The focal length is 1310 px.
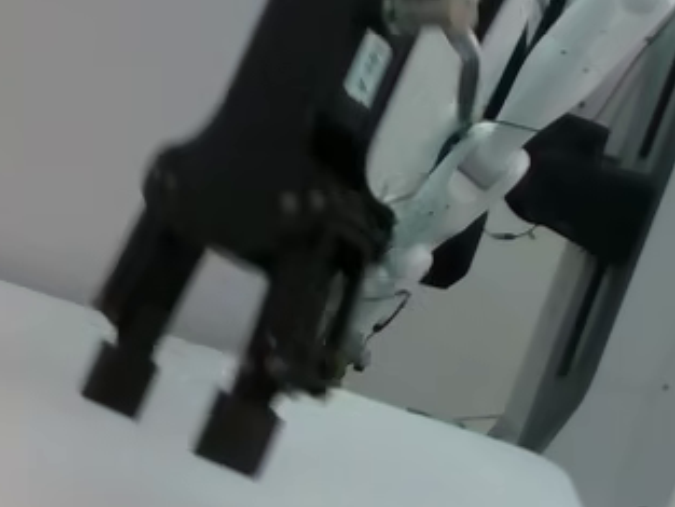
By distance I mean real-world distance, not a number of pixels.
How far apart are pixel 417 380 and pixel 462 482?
174.4cm

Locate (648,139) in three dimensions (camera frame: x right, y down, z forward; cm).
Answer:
(46.1, -17.0, 199.1)

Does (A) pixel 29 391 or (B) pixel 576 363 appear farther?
(B) pixel 576 363

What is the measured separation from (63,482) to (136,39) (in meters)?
0.319

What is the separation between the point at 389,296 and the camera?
1952mm

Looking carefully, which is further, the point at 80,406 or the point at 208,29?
the point at 208,29

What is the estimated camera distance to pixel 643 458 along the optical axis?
6.650 feet

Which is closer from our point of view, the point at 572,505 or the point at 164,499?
the point at 164,499

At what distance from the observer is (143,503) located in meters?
0.527

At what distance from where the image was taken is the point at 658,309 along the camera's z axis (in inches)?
77.96

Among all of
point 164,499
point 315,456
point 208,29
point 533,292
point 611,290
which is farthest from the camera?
point 533,292

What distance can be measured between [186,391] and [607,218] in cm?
139.9

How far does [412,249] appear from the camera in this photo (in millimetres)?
1931

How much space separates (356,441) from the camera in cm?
68.6

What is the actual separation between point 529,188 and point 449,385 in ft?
1.796

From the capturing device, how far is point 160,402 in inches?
25.53

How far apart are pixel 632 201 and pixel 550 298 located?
0.244 meters

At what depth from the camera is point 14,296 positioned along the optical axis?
29.19 inches

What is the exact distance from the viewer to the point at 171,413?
64.0cm

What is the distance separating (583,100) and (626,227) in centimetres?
24.5

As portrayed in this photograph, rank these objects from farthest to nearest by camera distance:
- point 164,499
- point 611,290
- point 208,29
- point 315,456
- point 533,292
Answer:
point 533,292 > point 611,290 > point 208,29 > point 315,456 > point 164,499

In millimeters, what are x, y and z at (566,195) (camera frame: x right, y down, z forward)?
(339, -86, 1978)

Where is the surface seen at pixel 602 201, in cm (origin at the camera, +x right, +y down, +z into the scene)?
(39.3, -7.7, 197.7)
